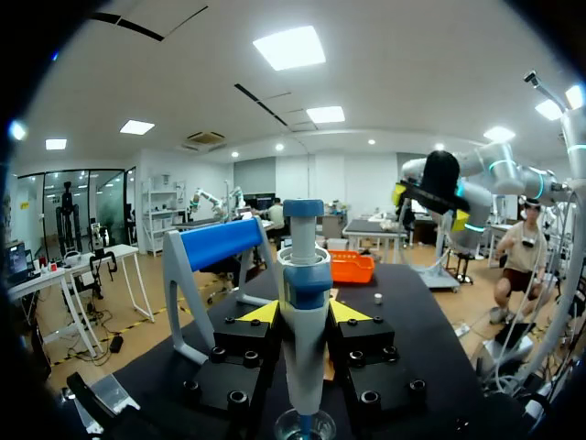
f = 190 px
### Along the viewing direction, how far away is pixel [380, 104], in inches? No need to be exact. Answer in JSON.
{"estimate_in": 96}

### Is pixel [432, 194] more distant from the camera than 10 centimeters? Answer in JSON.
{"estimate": true}

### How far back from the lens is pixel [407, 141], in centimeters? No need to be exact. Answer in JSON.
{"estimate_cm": 381}

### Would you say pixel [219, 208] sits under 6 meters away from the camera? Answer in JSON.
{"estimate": true}

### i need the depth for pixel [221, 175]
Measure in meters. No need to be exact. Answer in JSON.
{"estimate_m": 5.84}

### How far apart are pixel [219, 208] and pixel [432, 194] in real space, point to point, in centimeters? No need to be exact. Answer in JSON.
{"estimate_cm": 294}

